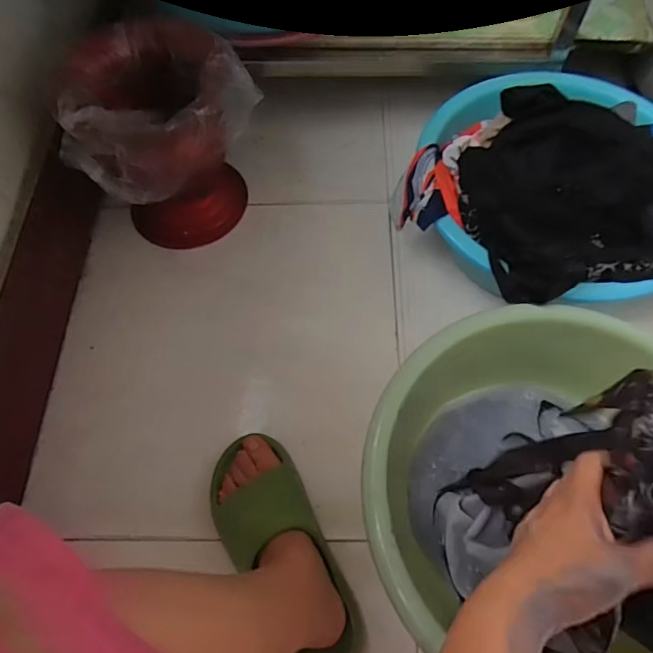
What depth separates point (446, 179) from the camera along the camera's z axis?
2.025 ft

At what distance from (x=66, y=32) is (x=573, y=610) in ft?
3.334

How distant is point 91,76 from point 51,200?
0.177 meters

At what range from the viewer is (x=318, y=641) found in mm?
462

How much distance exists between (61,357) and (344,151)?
0.563 metres

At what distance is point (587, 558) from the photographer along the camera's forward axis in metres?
0.293

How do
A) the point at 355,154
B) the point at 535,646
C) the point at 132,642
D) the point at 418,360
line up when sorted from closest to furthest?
the point at 132,642, the point at 535,646, the point at 418,360, the point at 355,154

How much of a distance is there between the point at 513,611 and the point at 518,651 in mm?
20

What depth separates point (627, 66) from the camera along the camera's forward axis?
0.824 metres

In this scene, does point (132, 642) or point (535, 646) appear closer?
point (132, 642)

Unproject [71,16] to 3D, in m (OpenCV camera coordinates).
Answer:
(-0.432, -0.527, 0.813)

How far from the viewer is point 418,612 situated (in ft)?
1.381

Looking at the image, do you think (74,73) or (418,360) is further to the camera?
(74,73)

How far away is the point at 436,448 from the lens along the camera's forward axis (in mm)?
594

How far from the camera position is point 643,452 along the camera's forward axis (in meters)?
0.314

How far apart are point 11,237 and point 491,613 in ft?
2.194

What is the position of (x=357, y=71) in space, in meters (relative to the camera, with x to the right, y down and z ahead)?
(0.050, -0.406, 0.765)

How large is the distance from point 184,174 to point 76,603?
0.526 m

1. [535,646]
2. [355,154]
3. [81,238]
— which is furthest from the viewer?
[355,154]

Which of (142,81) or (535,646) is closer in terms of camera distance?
(535,646)

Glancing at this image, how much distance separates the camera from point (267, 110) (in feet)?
2.603

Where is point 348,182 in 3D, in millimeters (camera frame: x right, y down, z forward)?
(39, -252, 842)

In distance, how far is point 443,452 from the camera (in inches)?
23.27
